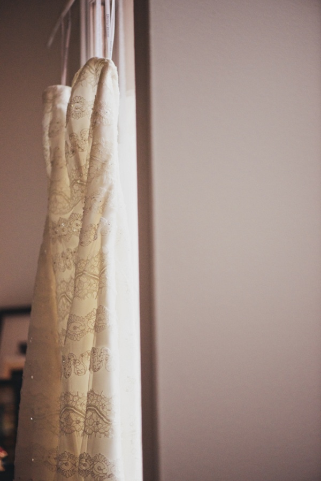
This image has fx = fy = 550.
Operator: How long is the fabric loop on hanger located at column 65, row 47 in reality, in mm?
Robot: 130 millimeters
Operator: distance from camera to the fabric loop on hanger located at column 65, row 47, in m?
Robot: 0.976 meters
